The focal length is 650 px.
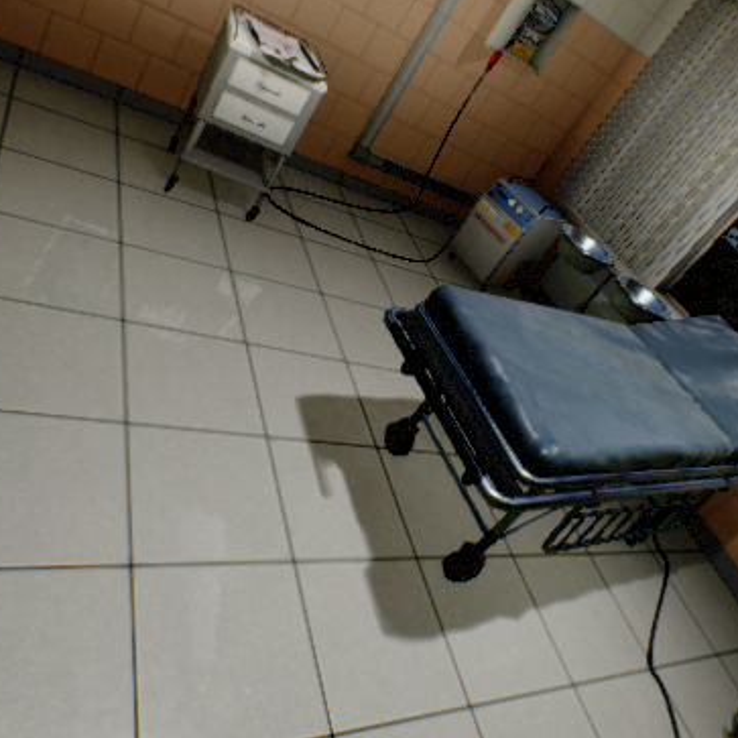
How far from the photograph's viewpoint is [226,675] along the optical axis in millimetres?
1865

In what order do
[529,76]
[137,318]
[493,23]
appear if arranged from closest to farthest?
[137,318] → [493,23] → [529,76]

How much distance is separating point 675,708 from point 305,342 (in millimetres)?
2107

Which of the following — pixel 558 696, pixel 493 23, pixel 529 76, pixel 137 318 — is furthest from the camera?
pixel 529 76

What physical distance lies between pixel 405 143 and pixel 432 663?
342cm

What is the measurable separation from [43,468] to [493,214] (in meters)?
3.15

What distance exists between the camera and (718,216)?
3.63 meters

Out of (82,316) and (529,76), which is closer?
(82,316)

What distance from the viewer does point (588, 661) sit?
2555 millimetres

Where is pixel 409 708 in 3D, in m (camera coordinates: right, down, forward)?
(0.13, 0.98, 2.06)

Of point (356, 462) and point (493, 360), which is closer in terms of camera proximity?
point (493, 360)

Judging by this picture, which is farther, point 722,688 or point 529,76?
point 529,76

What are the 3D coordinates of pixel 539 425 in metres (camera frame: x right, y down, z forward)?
(0.50, 0.16, 1.90)

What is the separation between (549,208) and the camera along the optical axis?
415 cm

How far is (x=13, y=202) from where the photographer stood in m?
2.72

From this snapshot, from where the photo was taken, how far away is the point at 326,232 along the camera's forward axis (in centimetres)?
391

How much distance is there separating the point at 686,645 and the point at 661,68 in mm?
3474

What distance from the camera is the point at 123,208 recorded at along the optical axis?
3065 millimetres

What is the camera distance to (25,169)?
9.52 ft

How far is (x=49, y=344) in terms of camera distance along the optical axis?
232 centimetres

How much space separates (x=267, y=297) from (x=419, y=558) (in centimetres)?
140

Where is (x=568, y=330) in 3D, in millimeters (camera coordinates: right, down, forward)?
(812, -166, 2570)

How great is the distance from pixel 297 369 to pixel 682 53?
326 centimetres
